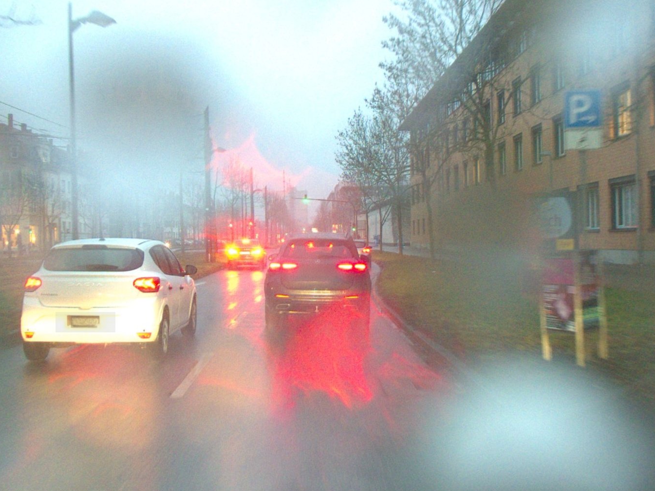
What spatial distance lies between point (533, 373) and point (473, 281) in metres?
15.7

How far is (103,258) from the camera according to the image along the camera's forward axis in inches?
352

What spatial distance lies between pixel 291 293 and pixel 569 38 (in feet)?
19.9

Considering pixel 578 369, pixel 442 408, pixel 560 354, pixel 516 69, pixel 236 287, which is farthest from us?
pixel 236 287

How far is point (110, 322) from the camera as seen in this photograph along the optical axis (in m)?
8.86

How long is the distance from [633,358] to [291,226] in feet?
19.5

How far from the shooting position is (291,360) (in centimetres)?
1278

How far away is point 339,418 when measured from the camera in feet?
41.5

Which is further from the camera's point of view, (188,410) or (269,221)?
(269,221)

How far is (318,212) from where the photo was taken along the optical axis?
12855 millimetres

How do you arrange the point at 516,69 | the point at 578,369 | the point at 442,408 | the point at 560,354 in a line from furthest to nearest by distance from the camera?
the point at 560,354 → the point at 516,69 → the point at 578,369 → the point at 442,408

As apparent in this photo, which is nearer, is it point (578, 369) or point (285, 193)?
point (578, 369)

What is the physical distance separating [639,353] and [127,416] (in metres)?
6.03

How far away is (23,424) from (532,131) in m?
6.50

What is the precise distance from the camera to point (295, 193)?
42.1 feet

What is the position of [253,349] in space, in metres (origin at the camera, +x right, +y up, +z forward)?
(-1.20, -1.61, 12.74)

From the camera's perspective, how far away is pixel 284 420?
1244 centimetres

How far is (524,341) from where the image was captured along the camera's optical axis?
10616mm

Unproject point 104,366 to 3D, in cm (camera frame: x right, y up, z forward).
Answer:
(-250, -129, 882)

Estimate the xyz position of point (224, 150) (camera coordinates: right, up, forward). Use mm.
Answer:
(-5769, 5045, 43822)

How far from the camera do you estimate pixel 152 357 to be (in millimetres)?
8942

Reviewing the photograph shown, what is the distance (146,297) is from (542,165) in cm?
476

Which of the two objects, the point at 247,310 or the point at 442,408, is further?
the point at 247,310
